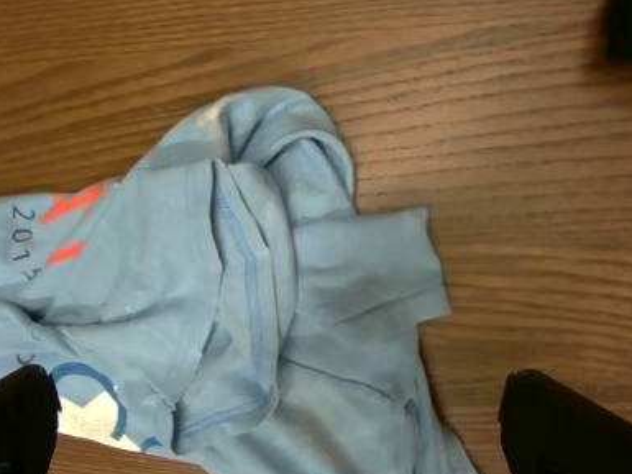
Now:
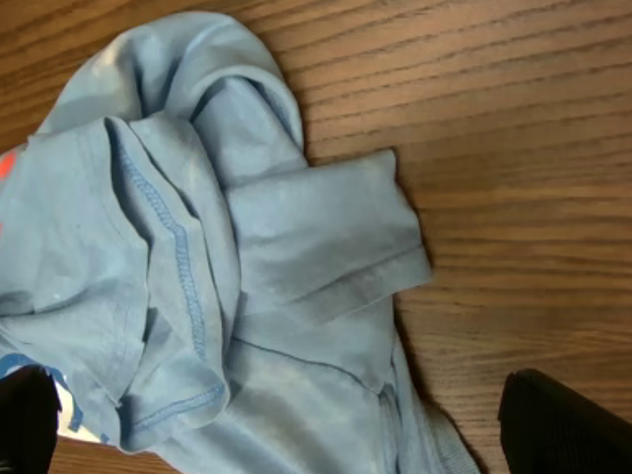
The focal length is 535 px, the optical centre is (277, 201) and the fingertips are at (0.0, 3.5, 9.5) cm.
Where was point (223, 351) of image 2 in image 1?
[277, 363]
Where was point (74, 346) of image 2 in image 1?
[132, 356]
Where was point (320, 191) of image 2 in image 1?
[368, 234]
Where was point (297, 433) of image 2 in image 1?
[327, 444]
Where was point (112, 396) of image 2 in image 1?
[169, 400]
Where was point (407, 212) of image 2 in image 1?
[433, 257]
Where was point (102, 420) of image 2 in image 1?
[154, 424]
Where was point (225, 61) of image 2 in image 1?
[303, 125]
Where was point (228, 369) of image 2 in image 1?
[278, 381]
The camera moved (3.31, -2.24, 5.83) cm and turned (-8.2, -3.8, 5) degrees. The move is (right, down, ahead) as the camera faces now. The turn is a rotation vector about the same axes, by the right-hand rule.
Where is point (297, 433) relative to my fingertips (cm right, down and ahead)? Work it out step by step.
In image 1: (327, 444)
Lens distortion: small
Corrected for the turn = (327, 444) rotated by (8.2, 3.8, -5) degrees = (377, 352)
Parallax in y = 352 - 433 = -81 px
Pixels from centre = 352 - 201 = 151 px
Depth = (focal length · move down - pixels from centre · move ahead) / parallax = (535 · (-2.24) - 151 · 5.83) / (-81) = (-1198.4 - 880.33) / (-81) = -2078.73 / (-81) = 25.7 cm
Right of the camera ≈ 1.0 cm
Down from the camera ≈ 11.3 cm
Offset = (right, down, depth) - fingertips = (1.0, 11.3, 25.7) - (0.0, 3.5, 9.5) = (1.0, 7.8, 16.2) cm
Would the fingertips close on that exact spot? no
